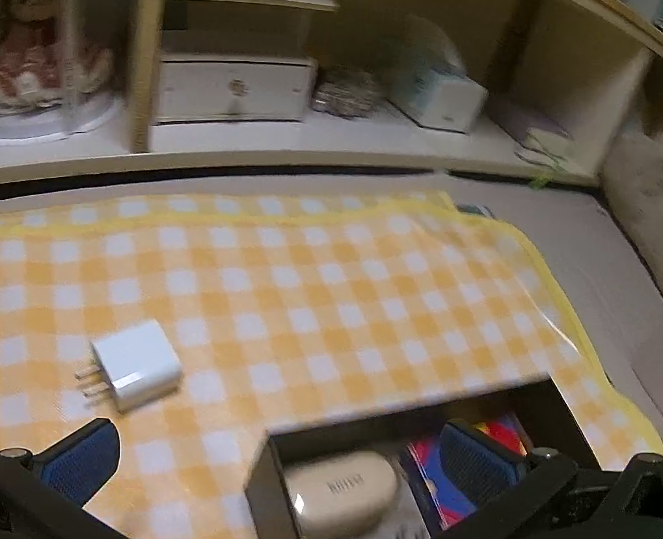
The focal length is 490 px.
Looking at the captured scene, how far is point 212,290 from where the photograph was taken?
1.084 ft

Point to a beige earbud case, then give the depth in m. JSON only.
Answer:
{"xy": [339, 492], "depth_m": 0.226}

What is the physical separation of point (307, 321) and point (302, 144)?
0.240 meters

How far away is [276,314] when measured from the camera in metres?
0.337

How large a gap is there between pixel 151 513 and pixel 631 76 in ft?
2.722

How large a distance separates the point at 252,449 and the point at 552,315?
0.303 m

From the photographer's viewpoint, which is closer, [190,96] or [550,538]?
[550,538]

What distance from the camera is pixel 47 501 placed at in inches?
2.64

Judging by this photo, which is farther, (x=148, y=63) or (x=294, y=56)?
(x=294, y=56)

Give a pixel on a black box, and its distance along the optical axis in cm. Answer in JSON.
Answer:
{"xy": [274, 492], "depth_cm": 20.0}

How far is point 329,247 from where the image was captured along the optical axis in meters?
0.401

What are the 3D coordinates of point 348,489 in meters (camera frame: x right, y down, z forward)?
(0.010, 0.111, 0.230)

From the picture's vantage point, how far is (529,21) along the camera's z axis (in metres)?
0.774

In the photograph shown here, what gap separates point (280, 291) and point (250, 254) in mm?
39

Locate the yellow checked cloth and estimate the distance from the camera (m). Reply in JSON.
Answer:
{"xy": [280, 291], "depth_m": 0.352}

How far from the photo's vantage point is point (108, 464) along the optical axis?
0.383 ft

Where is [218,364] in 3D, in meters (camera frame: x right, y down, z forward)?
(-0.071, 0.060, 0.297)

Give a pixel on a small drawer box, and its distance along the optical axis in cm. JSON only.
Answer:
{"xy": [235, 86], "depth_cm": 48.5}

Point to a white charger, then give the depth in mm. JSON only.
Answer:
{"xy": [138, 365], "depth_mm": 252}

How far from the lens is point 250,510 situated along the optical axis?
0.790 feet

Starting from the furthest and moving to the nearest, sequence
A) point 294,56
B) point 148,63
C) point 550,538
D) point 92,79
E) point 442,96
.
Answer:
point 442,96 > point 294,56 > point 92,79 > point 148,63 > point 550,538

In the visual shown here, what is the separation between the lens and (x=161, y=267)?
0.326m
